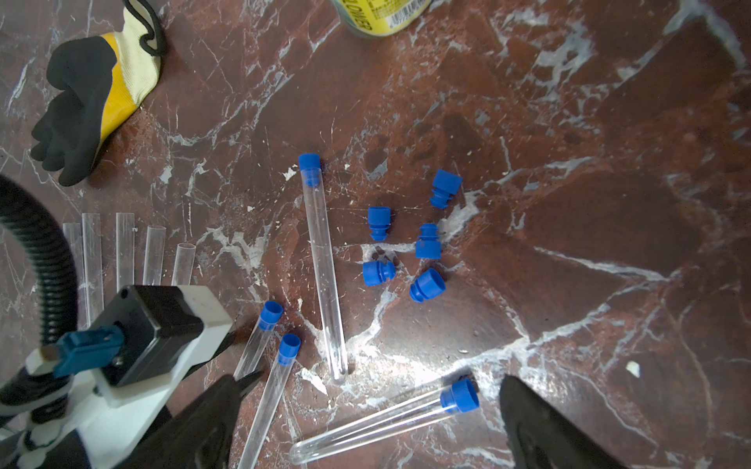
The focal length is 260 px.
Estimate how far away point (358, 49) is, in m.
0.188
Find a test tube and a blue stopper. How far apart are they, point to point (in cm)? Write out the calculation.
Test tube: pixel (439, 404), depth ≈ 17.6 cm
Blue stopper: pixel (428, 285), depth ≈ 16.1 cm
Difference across the image ≈ 7.8 cm
Depth difference = 17.6 - 16.1 = 1.5 cm
Distance = sqrt(difference across the image^2 + depth difference^2) = sqrt(7.8^2 + 1.5^2) = 7.9 cm
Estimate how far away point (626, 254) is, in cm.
13.7
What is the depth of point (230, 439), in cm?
9.1
